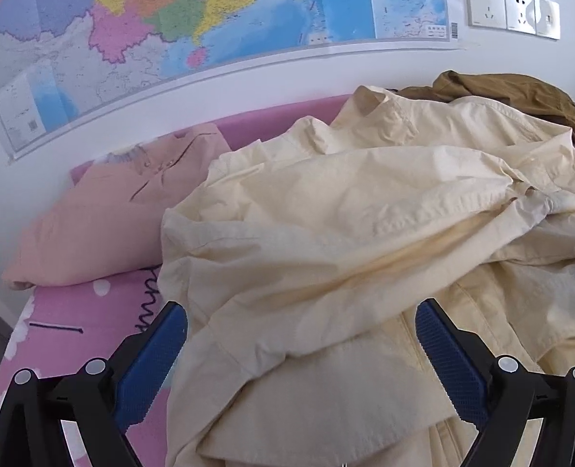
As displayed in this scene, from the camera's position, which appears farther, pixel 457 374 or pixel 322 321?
pixel 322 321

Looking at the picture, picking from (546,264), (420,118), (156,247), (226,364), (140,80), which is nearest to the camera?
(226,364)

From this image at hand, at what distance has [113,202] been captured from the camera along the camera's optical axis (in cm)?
31.7

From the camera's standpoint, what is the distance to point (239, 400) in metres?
0.14

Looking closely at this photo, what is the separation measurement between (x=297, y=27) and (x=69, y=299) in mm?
478

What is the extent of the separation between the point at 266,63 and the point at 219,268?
1.113 ft

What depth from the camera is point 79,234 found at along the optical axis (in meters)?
0.30

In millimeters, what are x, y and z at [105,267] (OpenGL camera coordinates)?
(-208, -41, -293)

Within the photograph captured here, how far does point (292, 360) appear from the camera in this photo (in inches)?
6.00

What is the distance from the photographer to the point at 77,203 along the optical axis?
1.083 ft

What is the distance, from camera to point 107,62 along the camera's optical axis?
1.185 ft

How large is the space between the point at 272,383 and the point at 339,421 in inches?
1.72

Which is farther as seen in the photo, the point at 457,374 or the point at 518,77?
the point at 518,77

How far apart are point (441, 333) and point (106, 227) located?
33.7 cm

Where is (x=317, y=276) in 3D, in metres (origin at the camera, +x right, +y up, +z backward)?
(0.018, -0.026, -0.183)

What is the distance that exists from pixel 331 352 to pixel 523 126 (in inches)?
15.06

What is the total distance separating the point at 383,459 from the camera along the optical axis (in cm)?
10.2

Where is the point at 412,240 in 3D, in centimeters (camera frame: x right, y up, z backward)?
(8.4, -0.5, -18.8)

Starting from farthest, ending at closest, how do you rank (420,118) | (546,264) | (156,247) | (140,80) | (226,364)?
(140,80)
(420,118)
(156,247)
(546,264)
(226,364)

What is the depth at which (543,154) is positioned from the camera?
0.837 feet

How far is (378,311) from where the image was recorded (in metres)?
0.16

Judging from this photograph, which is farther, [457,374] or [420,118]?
[420,118]

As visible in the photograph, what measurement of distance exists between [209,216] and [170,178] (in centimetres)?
14.1
